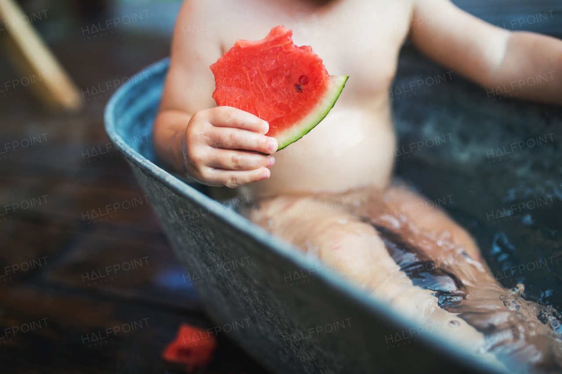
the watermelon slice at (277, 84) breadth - 10 centimetres
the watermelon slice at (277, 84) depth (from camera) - 37 centimetres
